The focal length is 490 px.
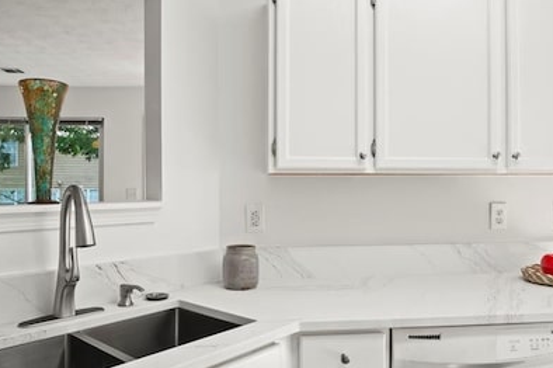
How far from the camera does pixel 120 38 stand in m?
3.80

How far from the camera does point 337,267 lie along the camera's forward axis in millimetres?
2089

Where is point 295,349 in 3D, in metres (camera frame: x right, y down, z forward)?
(0.06, 0.49, 1.46)

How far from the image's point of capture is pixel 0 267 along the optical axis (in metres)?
1.41

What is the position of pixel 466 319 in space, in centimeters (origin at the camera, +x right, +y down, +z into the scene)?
(58, 41, 150)

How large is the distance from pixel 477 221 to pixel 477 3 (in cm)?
94

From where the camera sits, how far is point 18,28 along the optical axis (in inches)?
137

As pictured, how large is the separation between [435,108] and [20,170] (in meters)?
5.55

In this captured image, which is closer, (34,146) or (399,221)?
(34,146)

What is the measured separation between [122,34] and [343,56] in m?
2.44

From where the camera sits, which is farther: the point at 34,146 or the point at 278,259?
the point at 278,259

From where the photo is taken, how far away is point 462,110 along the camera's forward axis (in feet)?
6.12

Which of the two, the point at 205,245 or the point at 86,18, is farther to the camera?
the point at 86,18

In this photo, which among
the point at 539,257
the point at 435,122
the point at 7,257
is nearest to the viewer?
the point at 7,257

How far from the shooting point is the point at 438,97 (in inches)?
73.0

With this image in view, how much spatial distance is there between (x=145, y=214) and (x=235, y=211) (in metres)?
0.41

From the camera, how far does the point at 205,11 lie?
6.56ft

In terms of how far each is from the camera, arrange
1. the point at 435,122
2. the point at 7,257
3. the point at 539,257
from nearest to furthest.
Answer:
the point at 7,257 → the point at 435,122 → the point at 539,257

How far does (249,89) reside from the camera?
2063 mm

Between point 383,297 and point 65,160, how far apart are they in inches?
206

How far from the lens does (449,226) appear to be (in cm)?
220

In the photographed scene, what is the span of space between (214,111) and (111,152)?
430 centimetres

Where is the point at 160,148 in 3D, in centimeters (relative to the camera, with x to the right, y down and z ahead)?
(-44, -13, 183)
